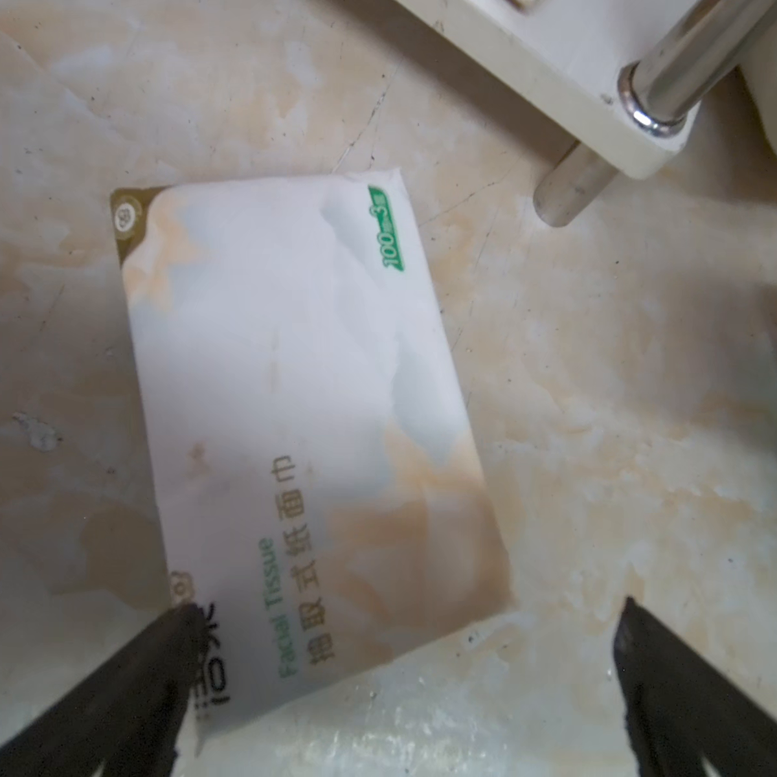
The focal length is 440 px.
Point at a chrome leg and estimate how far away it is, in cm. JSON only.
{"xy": [574, 182], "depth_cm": 19.8}
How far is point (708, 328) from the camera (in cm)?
23.9
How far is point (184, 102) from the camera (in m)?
0.185
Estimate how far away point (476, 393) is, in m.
0.192
